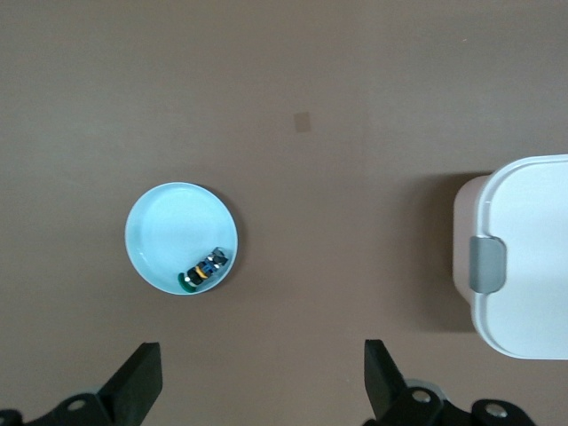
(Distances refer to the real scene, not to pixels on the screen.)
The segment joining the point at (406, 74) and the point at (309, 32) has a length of 0.157 m.
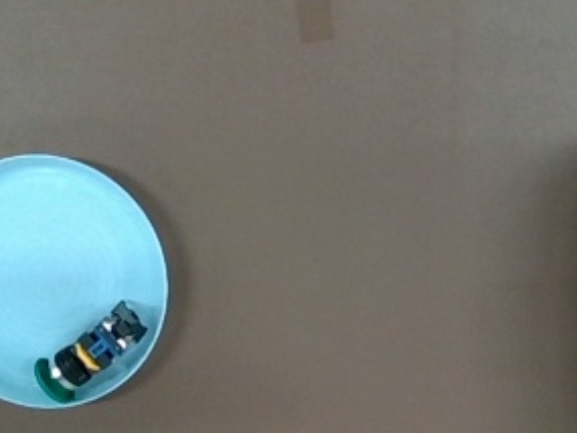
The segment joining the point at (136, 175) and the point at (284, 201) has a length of 0.108 m.
